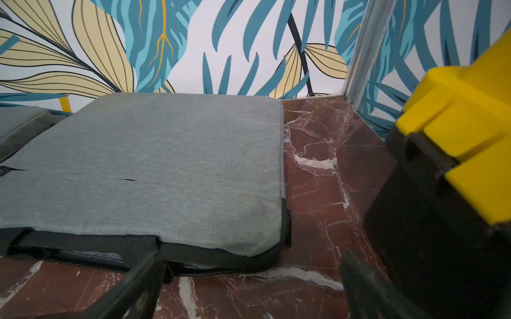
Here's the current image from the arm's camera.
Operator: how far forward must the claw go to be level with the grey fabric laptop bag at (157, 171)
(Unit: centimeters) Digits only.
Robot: 14
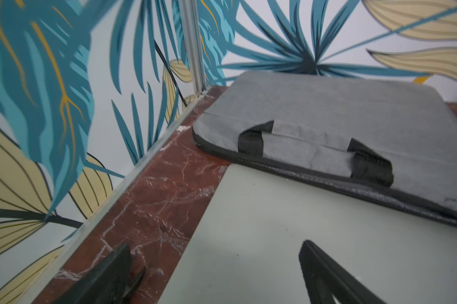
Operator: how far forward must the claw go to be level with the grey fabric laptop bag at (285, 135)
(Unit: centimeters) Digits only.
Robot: 19
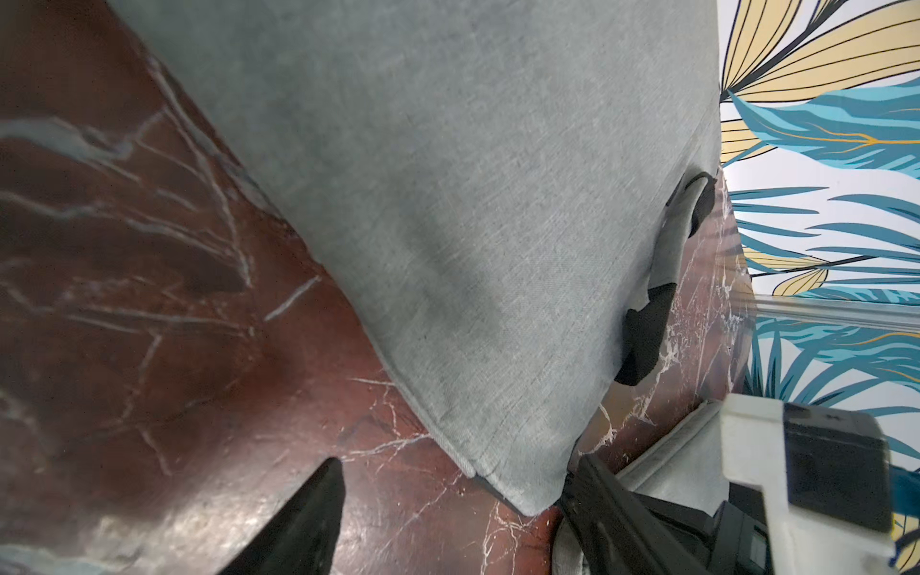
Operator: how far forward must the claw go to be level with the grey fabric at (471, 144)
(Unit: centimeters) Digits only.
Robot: 6
